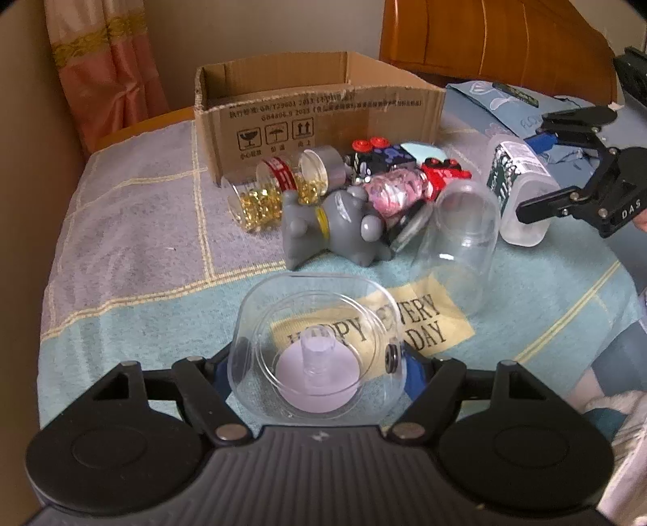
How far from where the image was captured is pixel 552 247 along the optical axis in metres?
0.23

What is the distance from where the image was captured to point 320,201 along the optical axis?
0.786ft

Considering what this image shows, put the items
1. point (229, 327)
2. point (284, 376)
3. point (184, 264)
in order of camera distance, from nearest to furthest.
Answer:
point (284, 376)
point (229, 327)
point (184, 264)

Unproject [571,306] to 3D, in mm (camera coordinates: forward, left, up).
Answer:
(184, -208, -28)

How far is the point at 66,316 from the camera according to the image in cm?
16.3

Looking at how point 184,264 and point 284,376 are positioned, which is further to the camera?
point 184,264

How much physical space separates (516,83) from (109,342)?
4.519 ft

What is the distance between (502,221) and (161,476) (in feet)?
0.80

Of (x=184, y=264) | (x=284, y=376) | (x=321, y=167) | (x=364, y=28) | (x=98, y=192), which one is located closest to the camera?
(x=284, y=376)

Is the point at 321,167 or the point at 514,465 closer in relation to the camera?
the point at 514,465

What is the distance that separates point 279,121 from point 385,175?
0.10 metres

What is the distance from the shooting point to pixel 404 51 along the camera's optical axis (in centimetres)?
69.0

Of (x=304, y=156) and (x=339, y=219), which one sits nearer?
(x=339, y=219)

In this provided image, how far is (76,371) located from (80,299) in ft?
0.19

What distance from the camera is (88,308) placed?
0.17 m

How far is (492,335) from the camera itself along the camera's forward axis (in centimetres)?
17.1

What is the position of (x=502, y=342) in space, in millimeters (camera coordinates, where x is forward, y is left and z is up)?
(168, -119, -46)

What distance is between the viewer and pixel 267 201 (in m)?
0.21

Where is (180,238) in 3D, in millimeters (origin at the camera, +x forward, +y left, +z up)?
(217, 109, 26)

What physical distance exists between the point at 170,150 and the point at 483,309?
1.158ft

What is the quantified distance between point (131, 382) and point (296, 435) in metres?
0.05

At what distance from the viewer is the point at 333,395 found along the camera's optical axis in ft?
0.43

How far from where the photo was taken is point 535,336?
0.555 feet
